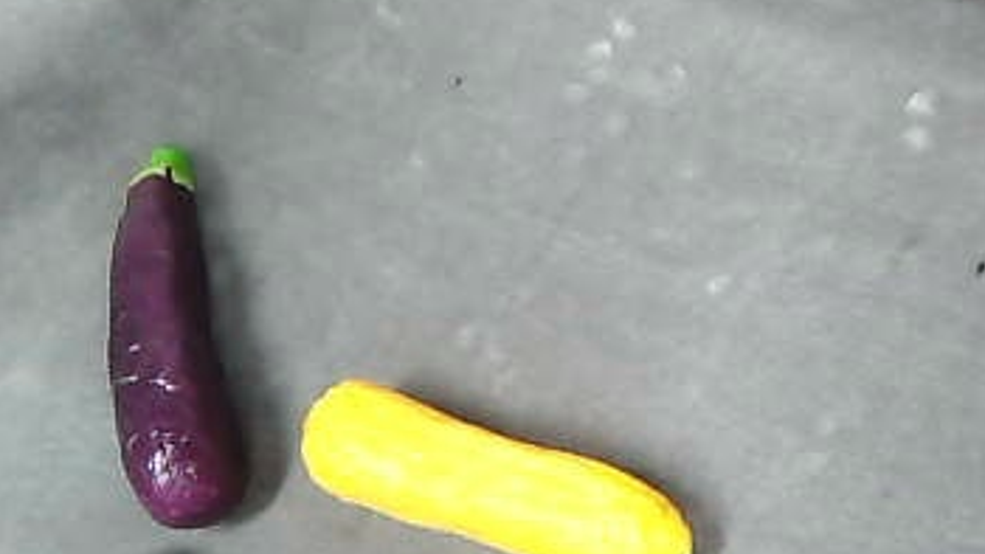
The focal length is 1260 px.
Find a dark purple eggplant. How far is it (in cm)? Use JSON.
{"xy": [173, 403], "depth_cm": 42.6}
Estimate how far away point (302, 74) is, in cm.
52.9
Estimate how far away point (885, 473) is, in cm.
39.7
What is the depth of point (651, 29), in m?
0.496
